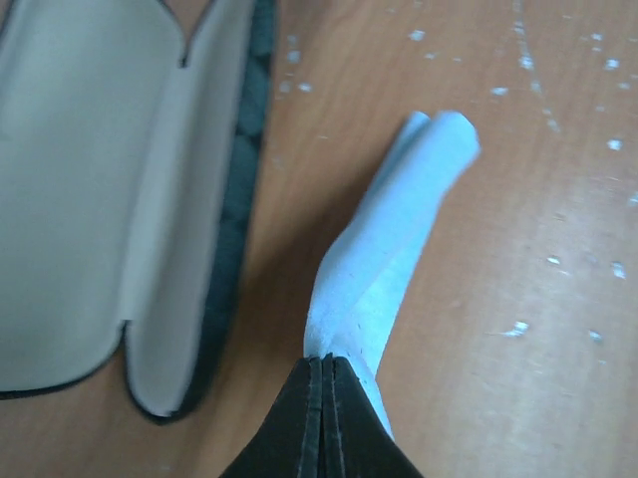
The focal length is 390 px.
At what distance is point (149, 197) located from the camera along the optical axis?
0.160m

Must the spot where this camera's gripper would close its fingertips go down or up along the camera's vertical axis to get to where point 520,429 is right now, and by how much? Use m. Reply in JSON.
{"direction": "down", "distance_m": 0.037}

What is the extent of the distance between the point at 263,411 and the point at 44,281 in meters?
0.092

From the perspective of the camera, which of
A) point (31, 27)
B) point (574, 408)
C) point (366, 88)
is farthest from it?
point (366, 88)

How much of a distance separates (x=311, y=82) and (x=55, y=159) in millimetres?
109

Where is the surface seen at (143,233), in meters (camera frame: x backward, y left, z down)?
(-0.157, 0.070, -0.003)

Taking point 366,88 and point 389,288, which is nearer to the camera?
point 389,288

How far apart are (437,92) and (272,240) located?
0.331 ft

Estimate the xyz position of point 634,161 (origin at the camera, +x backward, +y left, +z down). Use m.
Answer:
(-0.170, -0.141, -0.035)

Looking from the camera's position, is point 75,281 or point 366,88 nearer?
point 75,281

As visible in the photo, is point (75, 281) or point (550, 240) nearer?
point (75, 281)

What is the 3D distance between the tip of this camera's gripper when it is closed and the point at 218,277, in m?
0.041

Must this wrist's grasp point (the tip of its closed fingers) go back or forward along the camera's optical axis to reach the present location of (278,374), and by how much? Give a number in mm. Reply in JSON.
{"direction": "forward", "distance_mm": 55}

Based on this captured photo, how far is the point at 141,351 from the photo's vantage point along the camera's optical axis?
0.140m

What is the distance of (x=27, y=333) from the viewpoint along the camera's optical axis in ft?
0.432

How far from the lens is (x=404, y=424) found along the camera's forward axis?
14.7 cm

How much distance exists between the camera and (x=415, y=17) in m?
0.185

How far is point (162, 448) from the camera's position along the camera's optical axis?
144 mm

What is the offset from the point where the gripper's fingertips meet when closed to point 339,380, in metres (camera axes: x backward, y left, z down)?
(0.016, -0.003, -0.006)

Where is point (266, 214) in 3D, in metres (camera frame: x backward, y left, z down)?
(-0.164, 0.021, -0.011)

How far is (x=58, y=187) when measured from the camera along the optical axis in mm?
140

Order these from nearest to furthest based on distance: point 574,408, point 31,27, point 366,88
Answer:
point 31,27 → point 574,408 → point 366,88

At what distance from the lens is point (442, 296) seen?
0.157 meters

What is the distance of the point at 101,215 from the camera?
15.0 centimetres

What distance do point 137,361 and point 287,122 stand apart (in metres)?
0.114

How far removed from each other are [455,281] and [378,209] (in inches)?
1.80

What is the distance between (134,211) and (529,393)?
17.2 centimetres
